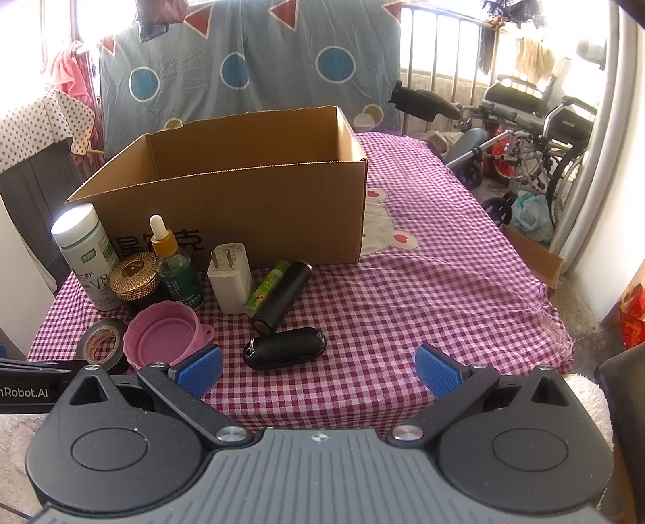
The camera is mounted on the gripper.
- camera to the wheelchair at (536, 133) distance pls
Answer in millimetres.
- 839 mm
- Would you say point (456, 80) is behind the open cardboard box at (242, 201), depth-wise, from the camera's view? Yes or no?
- Yes
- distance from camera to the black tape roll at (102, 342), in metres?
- 0.225 m
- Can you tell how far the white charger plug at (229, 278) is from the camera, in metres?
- 0.232 m
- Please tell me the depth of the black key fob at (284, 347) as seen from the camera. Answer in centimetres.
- 21.8 cm
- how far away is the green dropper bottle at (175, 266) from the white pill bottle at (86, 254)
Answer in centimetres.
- 9.7 cm
